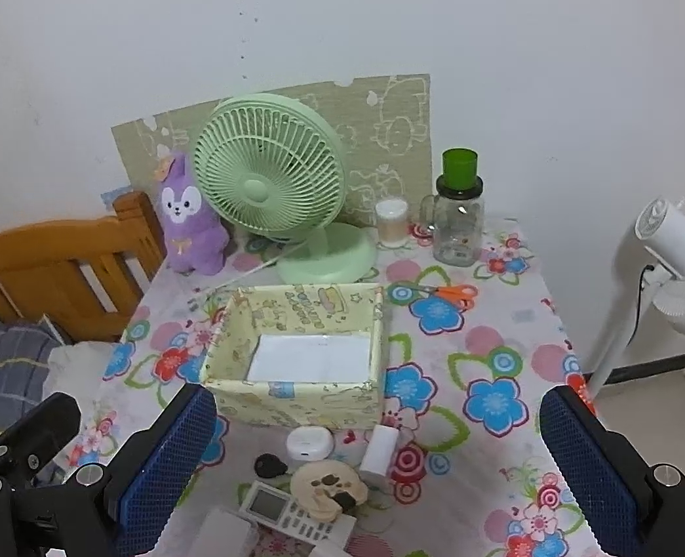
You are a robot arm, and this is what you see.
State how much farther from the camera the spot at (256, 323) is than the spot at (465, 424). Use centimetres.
12.6 centimeters
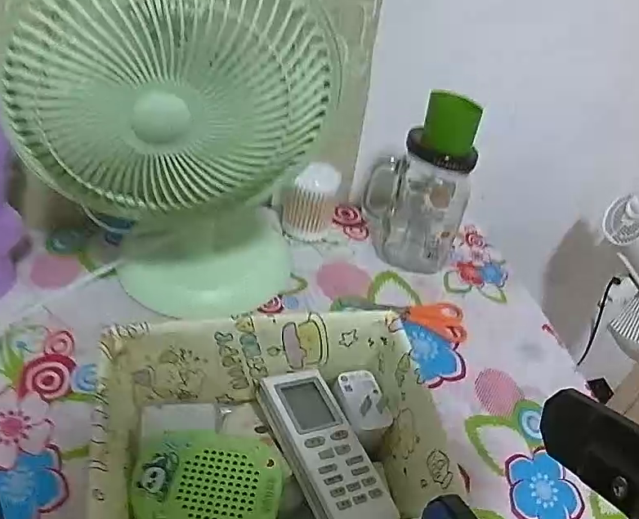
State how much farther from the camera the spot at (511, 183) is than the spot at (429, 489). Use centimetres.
45.0 centimeters
